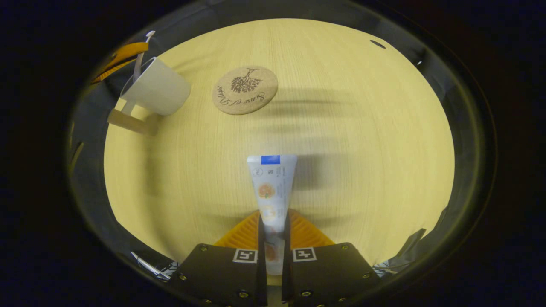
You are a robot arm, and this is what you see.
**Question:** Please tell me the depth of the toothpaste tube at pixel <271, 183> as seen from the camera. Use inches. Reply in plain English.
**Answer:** 4.0 inches.

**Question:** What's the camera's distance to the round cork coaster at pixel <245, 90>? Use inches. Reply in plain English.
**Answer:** Maybe 6.2 inches.

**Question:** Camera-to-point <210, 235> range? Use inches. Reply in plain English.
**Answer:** Around 5.8 inches.

